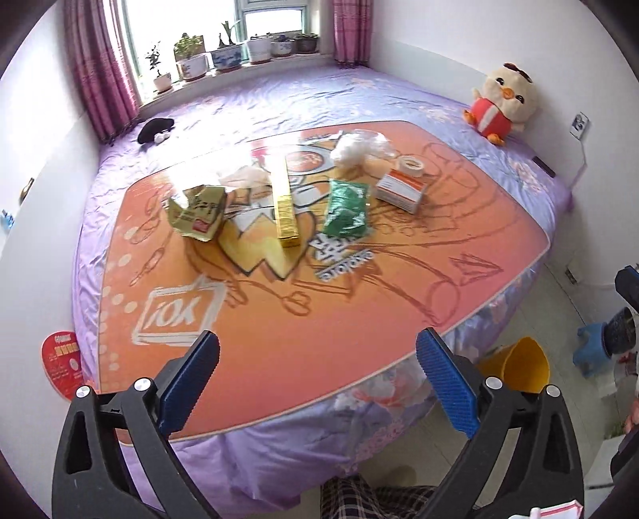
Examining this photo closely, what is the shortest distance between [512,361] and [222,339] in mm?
891

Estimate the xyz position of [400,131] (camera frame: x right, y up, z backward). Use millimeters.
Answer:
(154, 244, -395)

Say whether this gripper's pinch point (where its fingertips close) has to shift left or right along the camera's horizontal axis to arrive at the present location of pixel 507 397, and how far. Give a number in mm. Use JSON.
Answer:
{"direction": "right", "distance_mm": 62}

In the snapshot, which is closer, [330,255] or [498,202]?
[330,255]

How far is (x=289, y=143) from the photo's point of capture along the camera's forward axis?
34.8 centimetres

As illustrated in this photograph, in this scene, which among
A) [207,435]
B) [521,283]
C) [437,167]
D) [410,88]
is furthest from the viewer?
[410,88]

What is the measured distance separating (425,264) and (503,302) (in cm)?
42.8

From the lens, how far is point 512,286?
1.544ft

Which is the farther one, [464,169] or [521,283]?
[521,283]

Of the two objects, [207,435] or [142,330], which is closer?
[207,435]

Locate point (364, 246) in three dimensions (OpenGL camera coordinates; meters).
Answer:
(0.043, 0.014, -0.221)

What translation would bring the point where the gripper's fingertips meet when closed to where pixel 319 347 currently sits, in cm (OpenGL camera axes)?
(0.1, -2.6, -3.5)

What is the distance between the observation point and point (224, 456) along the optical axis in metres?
0.280

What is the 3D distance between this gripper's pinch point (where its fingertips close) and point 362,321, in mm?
59

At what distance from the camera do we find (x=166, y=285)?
19.3 centimetres

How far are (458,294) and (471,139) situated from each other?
1146 mm

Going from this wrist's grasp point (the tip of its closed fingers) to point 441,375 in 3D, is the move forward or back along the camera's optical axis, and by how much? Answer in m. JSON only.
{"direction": "back", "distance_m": 0.048}

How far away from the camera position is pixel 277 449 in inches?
11.52

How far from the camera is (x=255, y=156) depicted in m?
0.327

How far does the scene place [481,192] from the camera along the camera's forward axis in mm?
287

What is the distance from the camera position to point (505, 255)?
0.714 ft

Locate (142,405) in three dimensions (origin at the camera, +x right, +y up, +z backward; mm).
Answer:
(-54, -44, -51)

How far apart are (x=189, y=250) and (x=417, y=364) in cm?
39.9

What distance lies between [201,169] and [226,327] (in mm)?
251

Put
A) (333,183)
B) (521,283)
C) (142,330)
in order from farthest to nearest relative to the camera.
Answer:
1. (521,283)
2. (333,183)
3. (142,330)

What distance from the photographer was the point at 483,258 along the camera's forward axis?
0.704ft

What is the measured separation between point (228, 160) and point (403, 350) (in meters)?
0.329
